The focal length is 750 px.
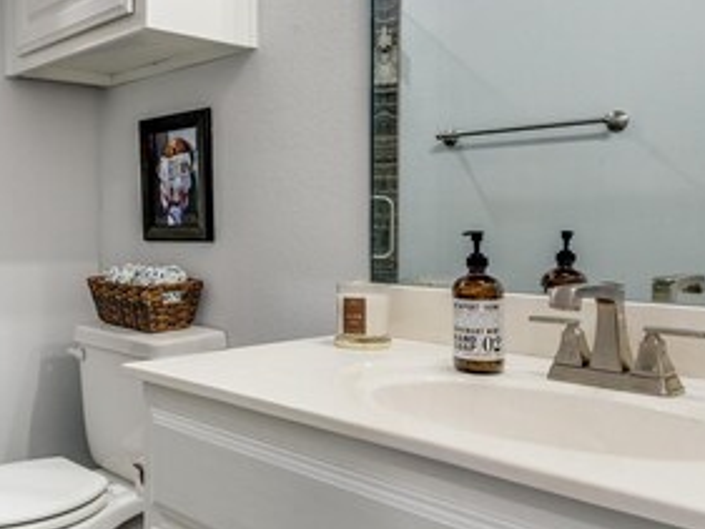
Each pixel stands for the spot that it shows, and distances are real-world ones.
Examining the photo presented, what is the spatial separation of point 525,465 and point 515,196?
0.72 metres

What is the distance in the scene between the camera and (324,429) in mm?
904

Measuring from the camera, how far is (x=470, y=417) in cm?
116

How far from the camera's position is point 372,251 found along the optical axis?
156cm

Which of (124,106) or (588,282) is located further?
(124,106)

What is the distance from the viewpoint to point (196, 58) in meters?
1.81

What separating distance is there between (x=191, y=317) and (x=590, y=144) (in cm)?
101

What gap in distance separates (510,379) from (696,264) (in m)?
0.31

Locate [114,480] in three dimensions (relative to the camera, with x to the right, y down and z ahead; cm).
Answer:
(-60, 54, 183)

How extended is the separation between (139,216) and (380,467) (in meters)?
1.38

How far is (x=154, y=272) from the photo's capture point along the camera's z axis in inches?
71.9

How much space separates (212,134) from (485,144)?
2.32 feet

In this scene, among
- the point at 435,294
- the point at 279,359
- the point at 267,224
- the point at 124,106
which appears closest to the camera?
the point at 279,359

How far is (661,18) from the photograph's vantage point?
4.06 feet

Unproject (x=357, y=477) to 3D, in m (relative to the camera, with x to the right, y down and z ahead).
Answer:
(0.00, 0.24, 0.88)

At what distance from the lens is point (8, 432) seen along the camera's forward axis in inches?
77.2

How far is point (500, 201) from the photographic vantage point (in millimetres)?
1413

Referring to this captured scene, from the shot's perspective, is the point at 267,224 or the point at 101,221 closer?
the point at 267,224

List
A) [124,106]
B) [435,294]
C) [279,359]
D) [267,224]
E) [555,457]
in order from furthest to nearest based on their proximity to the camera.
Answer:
[124,106] → [267,224] → [435,294] → [279,359] → [555,457]

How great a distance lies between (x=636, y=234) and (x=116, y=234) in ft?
4.56

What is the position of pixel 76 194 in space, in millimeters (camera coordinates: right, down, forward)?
(-815, -207, 2109)

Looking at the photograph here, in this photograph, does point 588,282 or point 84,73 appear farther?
point 84,73

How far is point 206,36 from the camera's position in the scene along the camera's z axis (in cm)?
162
